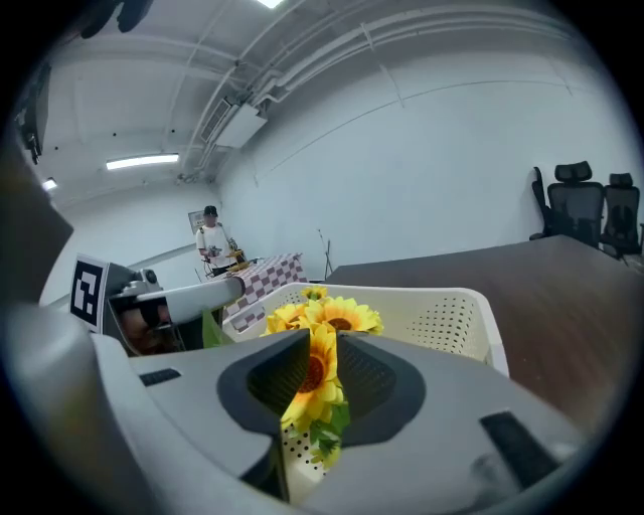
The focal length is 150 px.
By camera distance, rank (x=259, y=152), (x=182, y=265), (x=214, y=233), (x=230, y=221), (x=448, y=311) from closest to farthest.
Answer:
(x=448, y=311) < (x=214, y=233) < (x=259, y=152) < (x=182, y=265) < (x=230, y=221)

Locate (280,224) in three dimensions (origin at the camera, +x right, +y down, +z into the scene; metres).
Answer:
(-0.728, -0.494, 2.456)

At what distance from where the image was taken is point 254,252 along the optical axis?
3.160 meters

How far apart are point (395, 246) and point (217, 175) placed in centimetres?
418.2

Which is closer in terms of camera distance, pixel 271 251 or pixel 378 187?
pixel 378 187

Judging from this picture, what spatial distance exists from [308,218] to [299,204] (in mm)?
253

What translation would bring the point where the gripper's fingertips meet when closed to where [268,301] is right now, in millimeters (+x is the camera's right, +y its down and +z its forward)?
(-108, 44, 190)

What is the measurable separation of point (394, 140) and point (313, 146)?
3.292 feet

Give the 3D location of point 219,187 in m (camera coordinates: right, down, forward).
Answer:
(-2.577, -1.657, 3.160)

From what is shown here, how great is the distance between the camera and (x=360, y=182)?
1.595 m

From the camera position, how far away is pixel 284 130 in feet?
5.989

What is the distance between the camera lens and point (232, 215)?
125.47 inches

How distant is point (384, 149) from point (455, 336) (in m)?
1.755

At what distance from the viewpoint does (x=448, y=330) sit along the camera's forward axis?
0.494 ft

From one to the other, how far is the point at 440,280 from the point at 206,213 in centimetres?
227.1

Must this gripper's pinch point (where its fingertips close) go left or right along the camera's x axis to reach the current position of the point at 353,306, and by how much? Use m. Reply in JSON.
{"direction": "right", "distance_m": 0.041}

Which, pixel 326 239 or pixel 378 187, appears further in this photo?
pixel 326 239

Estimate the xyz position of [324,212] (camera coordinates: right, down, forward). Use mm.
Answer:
(9, -550, 1962)

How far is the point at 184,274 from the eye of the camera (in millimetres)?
2644

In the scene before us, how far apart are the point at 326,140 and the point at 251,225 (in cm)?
216.5

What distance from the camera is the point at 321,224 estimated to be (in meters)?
2.047

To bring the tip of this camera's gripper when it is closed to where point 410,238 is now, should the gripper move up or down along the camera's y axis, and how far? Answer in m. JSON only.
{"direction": "up", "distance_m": 0.221}

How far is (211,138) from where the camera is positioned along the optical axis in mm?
1650

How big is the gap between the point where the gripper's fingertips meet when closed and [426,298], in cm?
14.6

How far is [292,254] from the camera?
5.164 ft

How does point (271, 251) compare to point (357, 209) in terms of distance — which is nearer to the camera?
point (357, 209)

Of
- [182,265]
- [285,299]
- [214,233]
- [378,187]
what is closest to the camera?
[285,299]
